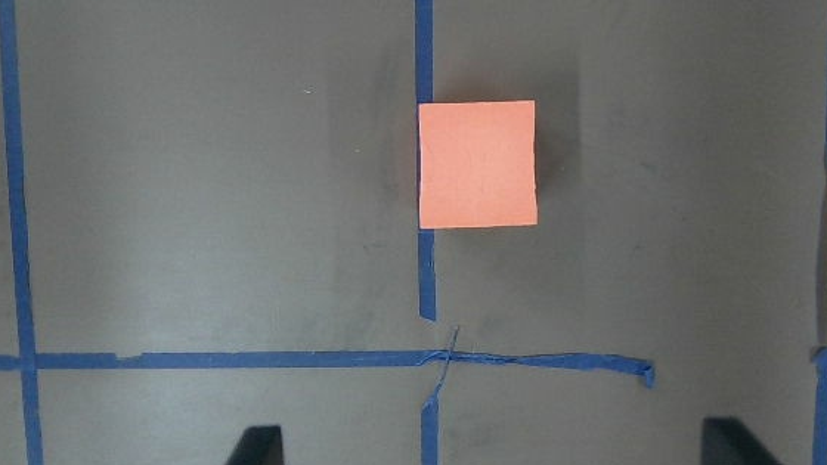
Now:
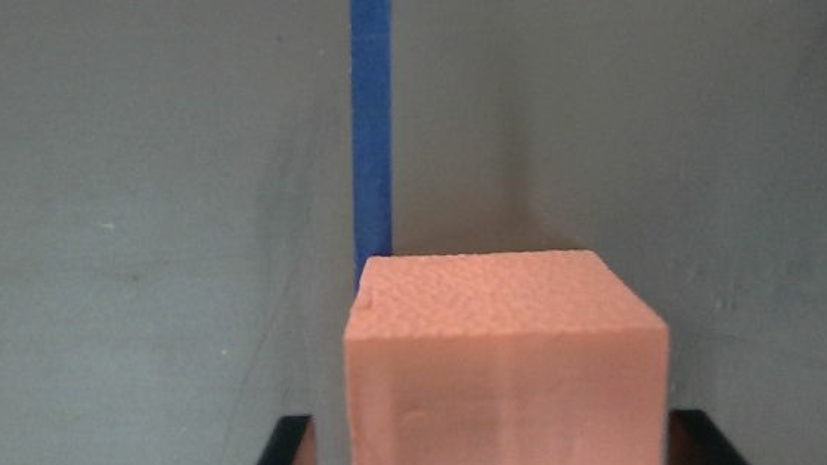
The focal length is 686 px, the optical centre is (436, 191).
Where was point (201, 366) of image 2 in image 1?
[345, 158]
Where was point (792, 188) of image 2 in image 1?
[612, 74]
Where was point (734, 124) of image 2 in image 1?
[585, 45]
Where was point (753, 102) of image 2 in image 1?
[593, 35]
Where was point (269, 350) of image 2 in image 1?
[376, 150]
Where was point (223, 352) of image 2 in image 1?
[355, 151]
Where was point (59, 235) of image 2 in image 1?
[284, 97]
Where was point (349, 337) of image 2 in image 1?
[420, 107]
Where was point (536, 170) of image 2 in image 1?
[497, 66]
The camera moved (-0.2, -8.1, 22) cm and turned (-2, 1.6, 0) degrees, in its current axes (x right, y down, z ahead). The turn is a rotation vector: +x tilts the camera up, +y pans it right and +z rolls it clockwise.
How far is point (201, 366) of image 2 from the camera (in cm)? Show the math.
Match in image 1: (345, 158)
Lens distortion: small
Corrected for the turn = (345, 158) rotated by (2, -1.6, 0) degrees = (325, 134)
Shift in y = 134 - 366 = -232 px
Pixels from centre = 134 - 191 = -57 px
Depth = (focal length * move down - pixels from centre * move ahead) / shift = (686 * (-8.1) - (-57) * 22) / (-232) = (-5556.6 - (-1254)) / (-232) = -4302.6 / (-232) = 18.5 cm
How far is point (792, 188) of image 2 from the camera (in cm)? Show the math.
Match in image 1: (612, 74)
Lens distortion: small
Corrected for the turn = (612, 74) rotated by (2, -1.6, 0) degrees = (593, 50)
Shift in x = 593 - 792 = -199 px
Pixels from centre = 593 - 436 = 157 px
Depth = (focal length * move right - pixels from centre * move ahead) / shift = (686 * (-0.2) - 157 * 22) / (-199) = (-137.2 - 3454) / (-199) = -3591.2 / (-199) = 18.0 cm
